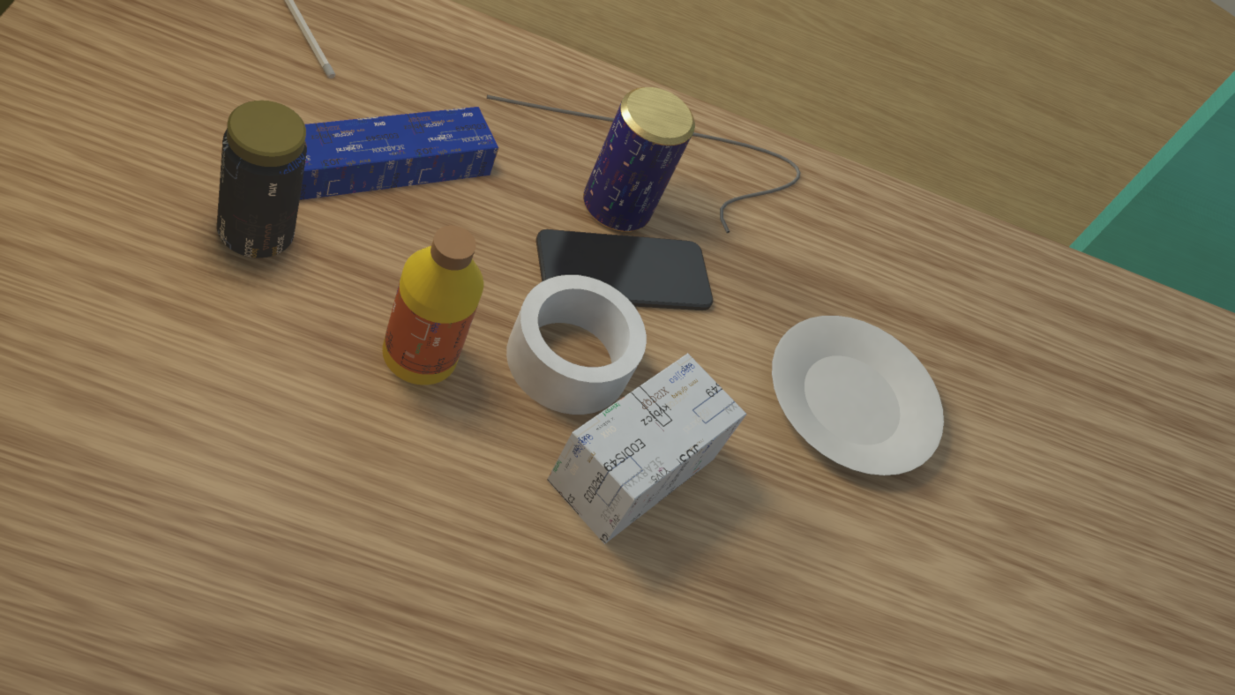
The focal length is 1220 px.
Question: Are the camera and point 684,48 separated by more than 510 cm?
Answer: Nope.

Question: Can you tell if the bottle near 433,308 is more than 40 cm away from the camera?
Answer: Yep.

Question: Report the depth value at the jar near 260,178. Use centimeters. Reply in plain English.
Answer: Maybe 88.6 cm.

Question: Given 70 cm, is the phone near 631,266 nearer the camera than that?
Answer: Nope.

